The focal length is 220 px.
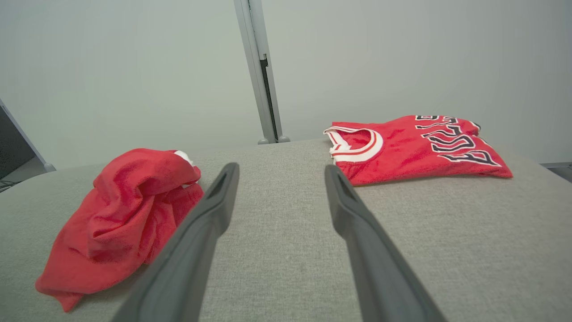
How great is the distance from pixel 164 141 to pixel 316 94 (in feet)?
1.807

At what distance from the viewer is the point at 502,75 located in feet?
1.855

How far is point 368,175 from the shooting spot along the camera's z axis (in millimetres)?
271

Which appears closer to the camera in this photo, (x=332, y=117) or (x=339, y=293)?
(x=339, y=293)

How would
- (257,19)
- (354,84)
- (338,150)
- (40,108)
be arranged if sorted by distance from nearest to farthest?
(338,150)
(257,19)
(354,84)
(40,108)

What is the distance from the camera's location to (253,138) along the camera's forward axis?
0.734 m

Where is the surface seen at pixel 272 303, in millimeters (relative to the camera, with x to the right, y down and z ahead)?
(-9, 117, 173)

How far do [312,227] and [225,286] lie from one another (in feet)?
0.323

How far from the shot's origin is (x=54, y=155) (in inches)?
33.79

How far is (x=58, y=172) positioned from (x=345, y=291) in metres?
0.655

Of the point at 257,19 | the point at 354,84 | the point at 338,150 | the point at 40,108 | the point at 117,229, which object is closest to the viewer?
the point at 117,229

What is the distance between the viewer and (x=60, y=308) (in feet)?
0.622

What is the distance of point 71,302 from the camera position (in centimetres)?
18.3

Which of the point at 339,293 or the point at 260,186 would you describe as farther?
the point at 260,186

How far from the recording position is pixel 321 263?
0.639 ft

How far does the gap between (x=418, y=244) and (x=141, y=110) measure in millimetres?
826

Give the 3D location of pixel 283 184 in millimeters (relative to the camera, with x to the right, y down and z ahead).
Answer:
(-1, 36, 296)

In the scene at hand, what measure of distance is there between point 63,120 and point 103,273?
2.983 feet

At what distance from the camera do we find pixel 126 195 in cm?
18.4

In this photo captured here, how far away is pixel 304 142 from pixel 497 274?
318 millimetres

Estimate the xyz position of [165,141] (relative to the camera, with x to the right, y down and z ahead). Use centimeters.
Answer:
(-42.4, -6.1, 77.0)

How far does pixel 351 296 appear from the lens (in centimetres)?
16.9

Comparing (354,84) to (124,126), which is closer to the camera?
(354,84)
